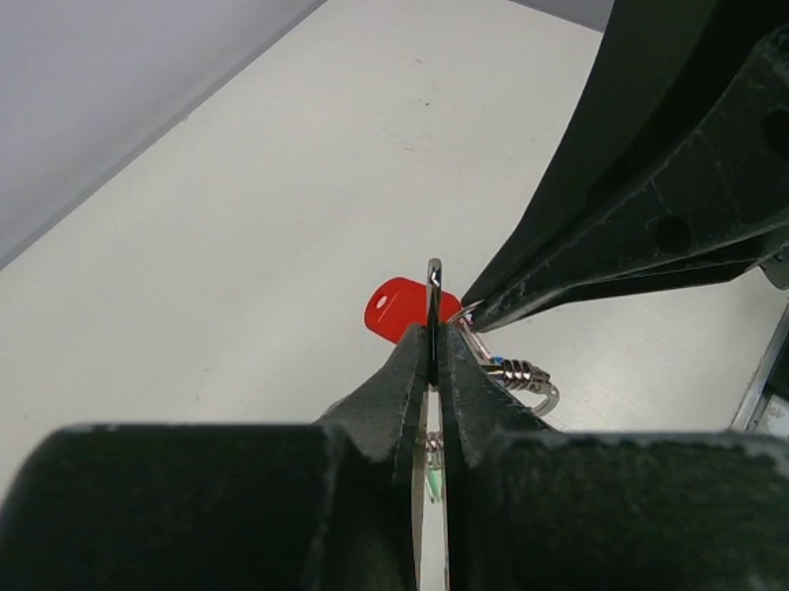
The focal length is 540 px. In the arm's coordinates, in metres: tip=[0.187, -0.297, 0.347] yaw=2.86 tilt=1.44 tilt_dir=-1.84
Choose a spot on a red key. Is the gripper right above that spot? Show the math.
Red key: pixel (396, 307)
Where the gripper would land: (471, 509)
Error right in the image ≈ -0.016 m
Error up in the image ≈ 0.024 m
Image right, in the arm's axes = (cos(yaw), sin(yaw)) = (cos(2.86), sin(2.86)) = (-0.961, 0.278)
Image up, in the arm's axes = (-sin(yaw), cos(yaw)) = (-0.278, -0.961)
Move = error right × image right + error up × image up = -0.016 × (-0.961, 0.278) + 0.024 × (-0.278, -0.961) = (0.009, -0.028) m
Goal = tip + move = (0.187, -0.297) + (0.009, -0.028) = (0.196, -0.325) m
Distance to move = √(0.009² + (-0.028)²) = 0.029 m
Lined up (within 0.02 m)? 0.029 ≥ 0.02, so no
